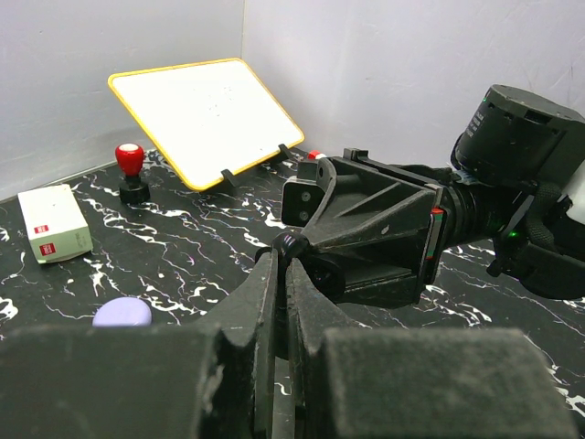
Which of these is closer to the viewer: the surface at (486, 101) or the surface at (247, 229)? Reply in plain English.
Of the surface at (486, 101) and the surface at (247, 229), the one in front from the camera's view is the surface at (486, 101).
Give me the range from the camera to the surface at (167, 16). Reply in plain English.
Measured from the camera, the surface at (167, 16) is 593 millimetres away.
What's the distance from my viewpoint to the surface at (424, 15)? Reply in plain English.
Judging by eye, the surface at (424, 15) is 541 millimetres from the camera.
